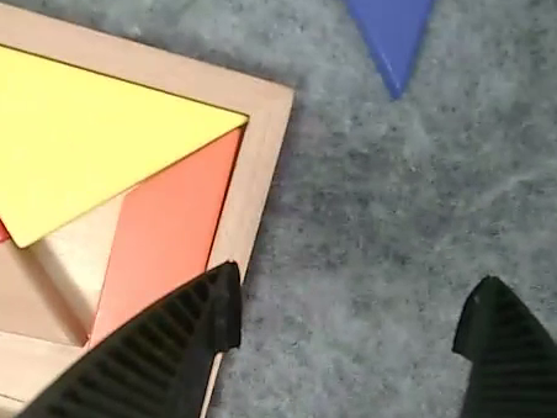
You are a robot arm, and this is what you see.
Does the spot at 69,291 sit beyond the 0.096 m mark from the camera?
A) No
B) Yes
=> B) Yes
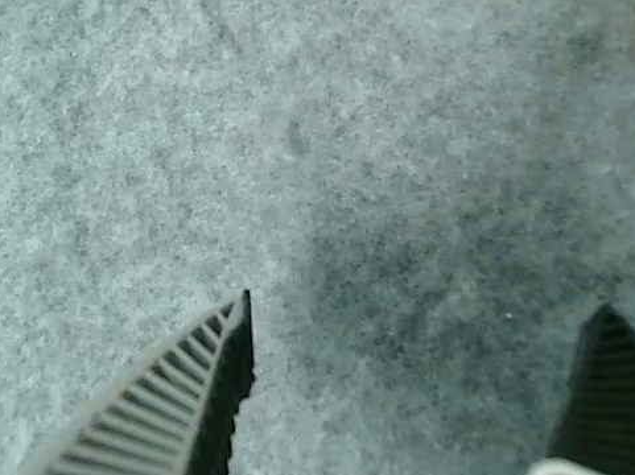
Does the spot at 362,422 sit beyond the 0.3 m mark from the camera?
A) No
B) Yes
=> A) No
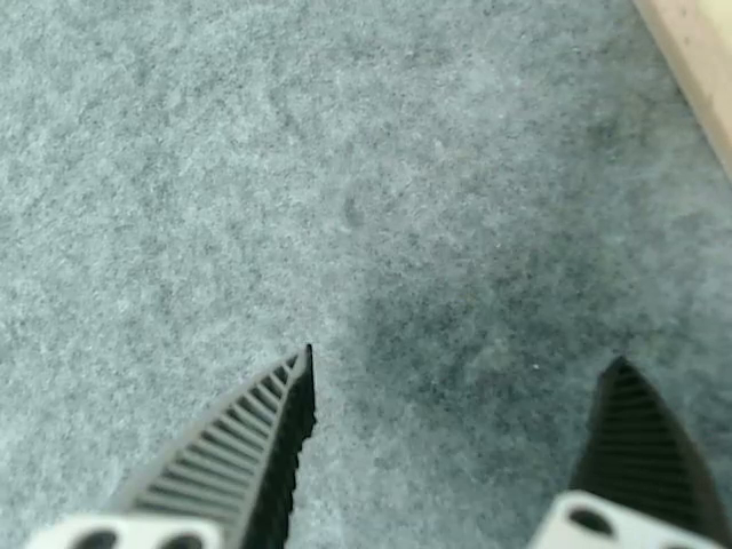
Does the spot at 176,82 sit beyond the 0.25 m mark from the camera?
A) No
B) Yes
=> A) No
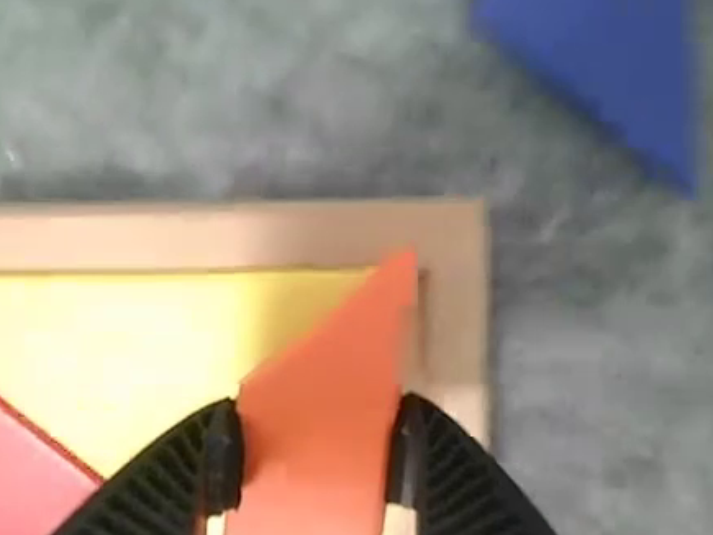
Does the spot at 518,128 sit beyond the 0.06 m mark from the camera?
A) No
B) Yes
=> B) Yes
